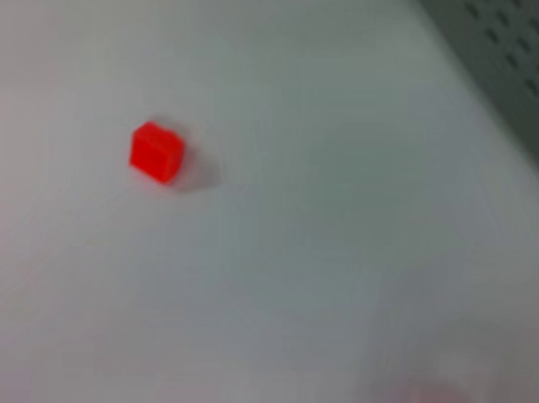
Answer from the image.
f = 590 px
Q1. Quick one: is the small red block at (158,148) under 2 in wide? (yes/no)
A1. Yes.

